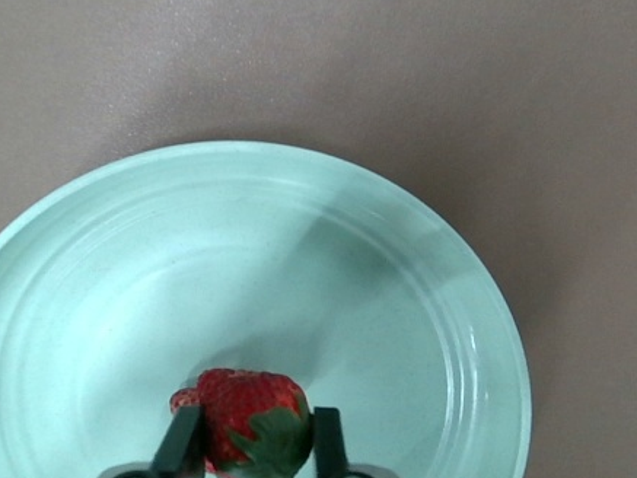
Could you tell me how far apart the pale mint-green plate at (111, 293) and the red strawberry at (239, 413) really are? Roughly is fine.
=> As the crow flies, the pale mint-green plate at (111, 293) to the red strawberry at (239, 413) is 7 cm.
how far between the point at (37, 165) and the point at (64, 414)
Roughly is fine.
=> Measured point to point, the point at (37, 165) and the point at (64, 414) are 9 cm apart.
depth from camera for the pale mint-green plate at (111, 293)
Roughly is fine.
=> The distance from the camera to the pale mint-green plate at (111, 293) comes out to 19 cm.
